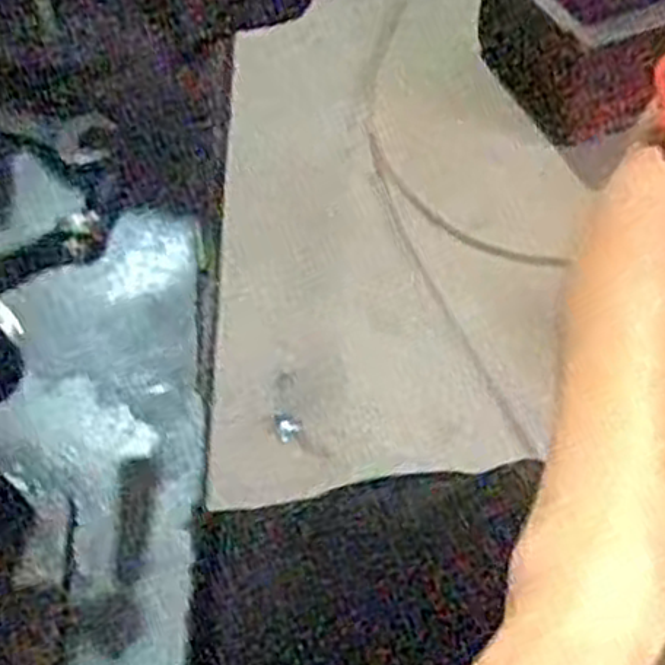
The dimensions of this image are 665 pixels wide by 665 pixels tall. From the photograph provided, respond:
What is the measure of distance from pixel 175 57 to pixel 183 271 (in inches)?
5.83

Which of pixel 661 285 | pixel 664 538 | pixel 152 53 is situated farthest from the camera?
pixel 152 53

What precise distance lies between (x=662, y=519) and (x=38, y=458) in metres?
0.248

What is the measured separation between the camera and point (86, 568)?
39.8cm

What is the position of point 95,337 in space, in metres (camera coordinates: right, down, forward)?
(-0.106, 0.002, 0.465)

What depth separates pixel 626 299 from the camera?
36.6 cm

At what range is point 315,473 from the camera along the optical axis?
44.75 inches

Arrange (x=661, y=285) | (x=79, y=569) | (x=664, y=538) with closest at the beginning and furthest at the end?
(x=664, y=538)
(x=661, y=285)
(x=79, y=569)

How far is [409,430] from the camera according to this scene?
1.183 metres

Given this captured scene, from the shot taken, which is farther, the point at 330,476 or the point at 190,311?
the point at 330,476

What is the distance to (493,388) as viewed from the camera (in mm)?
1215

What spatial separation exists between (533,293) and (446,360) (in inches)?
5.92

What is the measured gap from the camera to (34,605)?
0.386m

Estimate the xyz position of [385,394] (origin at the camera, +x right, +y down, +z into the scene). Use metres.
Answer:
(0.060, 0.070, 1.189)

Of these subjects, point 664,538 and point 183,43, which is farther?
point 183,43

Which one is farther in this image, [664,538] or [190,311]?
[190,311]

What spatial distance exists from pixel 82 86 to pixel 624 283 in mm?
325

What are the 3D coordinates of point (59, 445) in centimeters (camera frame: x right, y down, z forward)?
(-11.2, 4.6, 42.7)

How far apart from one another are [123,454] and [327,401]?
738mm

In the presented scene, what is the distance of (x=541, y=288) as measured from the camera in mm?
1283

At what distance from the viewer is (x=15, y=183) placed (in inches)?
20.88

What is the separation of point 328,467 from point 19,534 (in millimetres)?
758

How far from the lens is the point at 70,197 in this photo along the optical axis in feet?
1.737
